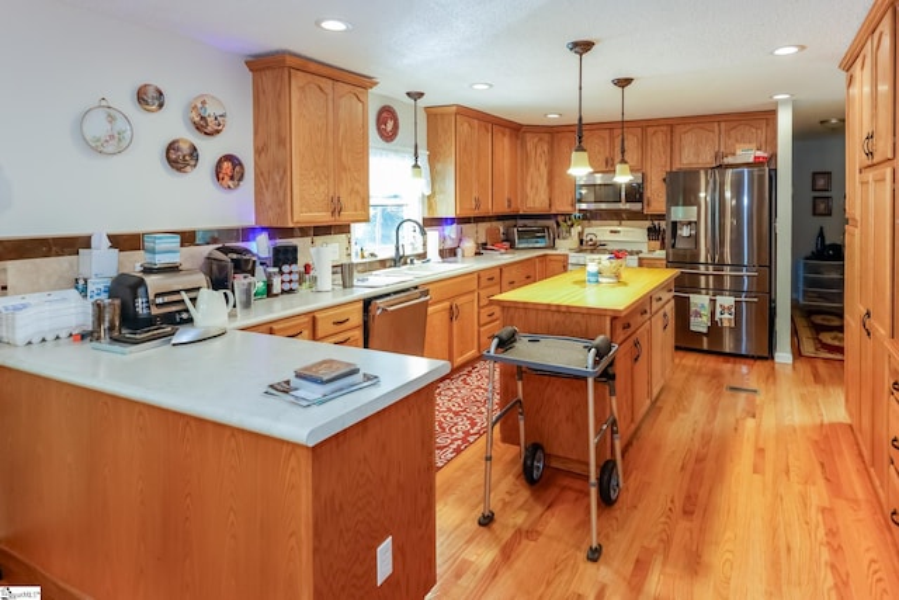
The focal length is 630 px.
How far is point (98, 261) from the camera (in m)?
2.811
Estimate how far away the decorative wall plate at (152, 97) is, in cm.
311.3
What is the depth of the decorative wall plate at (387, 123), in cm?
496.9
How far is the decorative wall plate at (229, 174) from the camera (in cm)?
356.1
